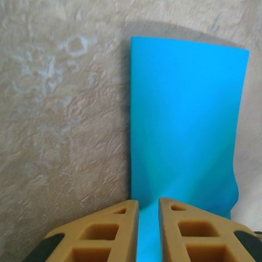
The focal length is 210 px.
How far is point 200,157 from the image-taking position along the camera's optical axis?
0.397 ft

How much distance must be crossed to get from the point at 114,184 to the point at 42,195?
2.8 centimetres

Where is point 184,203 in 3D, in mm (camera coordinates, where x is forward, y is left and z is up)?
(82, -21, -29)

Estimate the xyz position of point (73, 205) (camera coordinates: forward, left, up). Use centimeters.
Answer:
(7.8, 2.1, -2.7)

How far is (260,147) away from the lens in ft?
0.605

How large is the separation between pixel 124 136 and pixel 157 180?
0.031 meters

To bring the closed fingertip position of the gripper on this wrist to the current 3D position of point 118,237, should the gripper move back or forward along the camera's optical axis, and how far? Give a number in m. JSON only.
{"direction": "back", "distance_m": 0.031}

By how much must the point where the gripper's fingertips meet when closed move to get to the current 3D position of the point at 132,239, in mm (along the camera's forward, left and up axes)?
(-24, 6, -2)

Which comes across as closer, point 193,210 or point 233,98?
point 193,210

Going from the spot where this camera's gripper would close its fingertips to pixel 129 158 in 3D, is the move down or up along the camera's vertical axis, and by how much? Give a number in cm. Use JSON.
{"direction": "up", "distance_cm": 2.2}

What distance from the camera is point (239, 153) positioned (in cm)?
15.8

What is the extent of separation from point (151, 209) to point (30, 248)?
5.4cm

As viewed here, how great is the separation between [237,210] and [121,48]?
0.172m

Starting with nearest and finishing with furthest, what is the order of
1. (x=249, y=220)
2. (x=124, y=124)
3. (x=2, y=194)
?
1. (x=2, y=194)
2. (x=124, y=124)
3. (x=249, y=220)

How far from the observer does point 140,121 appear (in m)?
0.088

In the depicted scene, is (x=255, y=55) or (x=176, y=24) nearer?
(x=176, y=24)

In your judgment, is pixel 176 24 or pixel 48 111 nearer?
pixel 48 111

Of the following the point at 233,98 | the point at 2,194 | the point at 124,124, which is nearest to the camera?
the point at 2,194

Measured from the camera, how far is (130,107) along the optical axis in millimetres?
85

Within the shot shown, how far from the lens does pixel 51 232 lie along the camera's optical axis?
67 millimetres

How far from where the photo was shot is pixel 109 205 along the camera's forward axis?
8.9 centimetres

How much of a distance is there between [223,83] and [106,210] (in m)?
0.093

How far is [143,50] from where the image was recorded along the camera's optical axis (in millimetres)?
81

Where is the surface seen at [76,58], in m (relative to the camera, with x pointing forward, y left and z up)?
(0.068, 0.017, 0.023)

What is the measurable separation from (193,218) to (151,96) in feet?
0.161

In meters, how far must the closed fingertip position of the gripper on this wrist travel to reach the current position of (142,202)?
0.006

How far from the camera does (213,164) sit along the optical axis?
13.2cm
